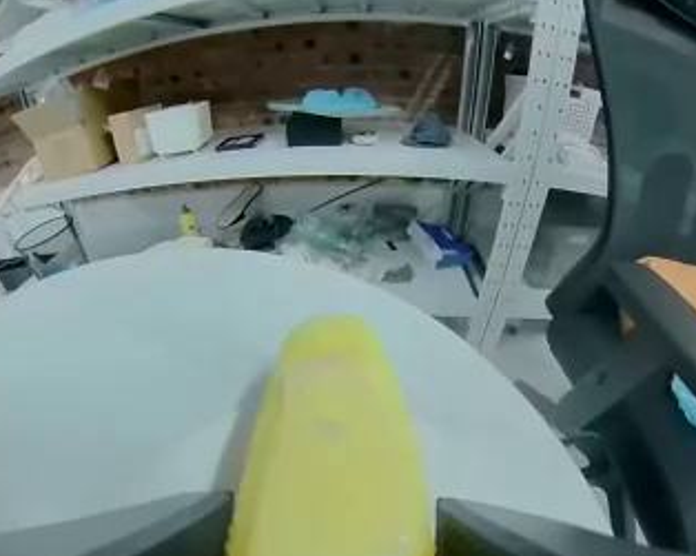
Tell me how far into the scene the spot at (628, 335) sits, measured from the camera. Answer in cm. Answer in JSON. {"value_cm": 30.9}
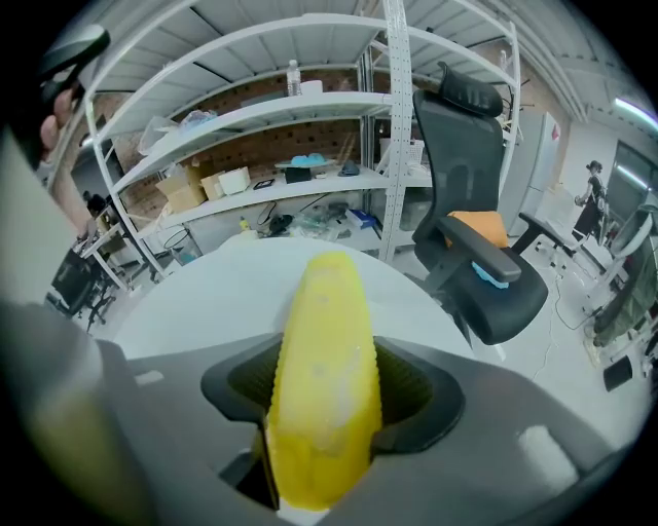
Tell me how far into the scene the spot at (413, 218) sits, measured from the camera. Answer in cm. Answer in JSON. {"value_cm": 100.2}
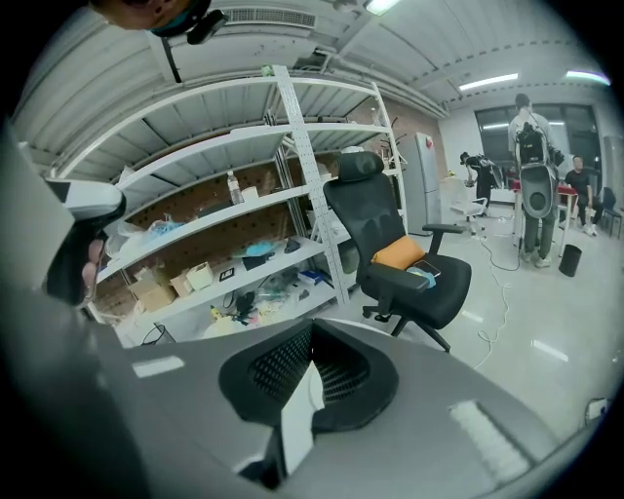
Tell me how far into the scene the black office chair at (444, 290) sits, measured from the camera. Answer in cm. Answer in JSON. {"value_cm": 50.0}
